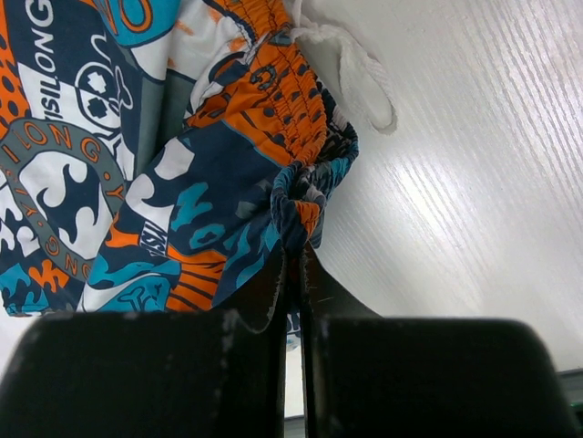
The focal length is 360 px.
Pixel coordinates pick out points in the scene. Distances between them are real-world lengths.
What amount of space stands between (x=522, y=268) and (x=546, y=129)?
8.9 cm

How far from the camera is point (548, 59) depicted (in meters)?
0.18

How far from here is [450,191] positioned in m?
0.22

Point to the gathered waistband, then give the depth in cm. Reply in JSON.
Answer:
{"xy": [291, 105], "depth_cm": 18.9}

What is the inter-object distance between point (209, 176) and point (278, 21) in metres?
0.09

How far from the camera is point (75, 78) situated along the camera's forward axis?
0.801 feet

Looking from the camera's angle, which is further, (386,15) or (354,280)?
(354,280)

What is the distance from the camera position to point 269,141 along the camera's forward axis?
0.19 m

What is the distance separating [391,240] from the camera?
24.6 cm

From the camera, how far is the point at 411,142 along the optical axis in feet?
0.70

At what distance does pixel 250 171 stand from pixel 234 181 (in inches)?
0.42

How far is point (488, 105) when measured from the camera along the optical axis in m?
0.19

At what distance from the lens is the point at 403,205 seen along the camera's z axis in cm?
23.3

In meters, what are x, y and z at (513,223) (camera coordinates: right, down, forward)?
(0.133, 0.006, 0.216)

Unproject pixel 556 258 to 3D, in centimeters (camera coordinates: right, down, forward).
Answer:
(16.0, 2.8, 21.7)

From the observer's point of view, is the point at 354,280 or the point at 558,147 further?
the point at 354,280

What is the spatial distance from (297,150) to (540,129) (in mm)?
132
